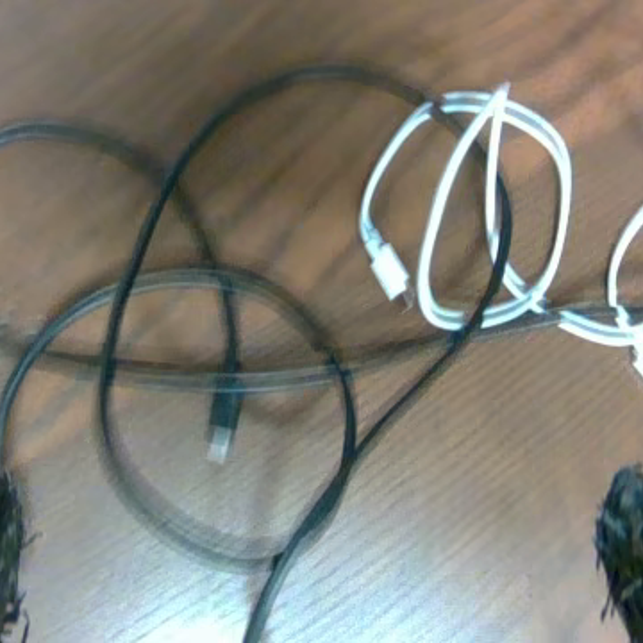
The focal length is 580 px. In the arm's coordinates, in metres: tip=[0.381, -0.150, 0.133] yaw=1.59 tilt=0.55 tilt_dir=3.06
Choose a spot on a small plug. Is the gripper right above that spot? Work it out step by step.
Small plug: pixel (225, 399)
Where the gripper would land: (277, 448)
Offset right in the picture ≈ -0.021 m
Offset up in the picture ≈ 0.019 m
Picture right, in the arm's axes = (cos(yaw), sin(yaw)) = (cos(1.59), sin(1.59)) = (-0.019, 1.000)
Picture up, in the arm's axes = (-sin(yaw), cos(yaw)) = (-1.000, -0.019)
Move = offset right × picture right + offset up × picture up = -0.021 × (-0.019, 1.000) + 0.019 × (-1.000, -0.019) = (-0.019, -0.021) m
Goal = tip + move = (0.381, -0.150) + (-0.019, -0.021) = (0.362, -0.171) m
Length of the move = √((-0.019)² + (-0.021)²) = 0.028 m
Lined up (within 0.02 m)? 0.028 ≥ 0.02, so no
